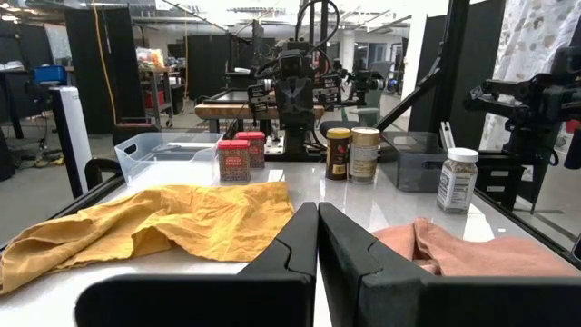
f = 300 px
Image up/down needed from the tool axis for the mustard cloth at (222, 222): down
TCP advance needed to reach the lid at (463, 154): 352 millimetres
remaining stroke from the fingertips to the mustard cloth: 302 millimetres
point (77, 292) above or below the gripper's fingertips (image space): below
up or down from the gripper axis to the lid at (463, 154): down
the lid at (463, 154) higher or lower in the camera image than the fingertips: higher
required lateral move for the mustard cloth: left
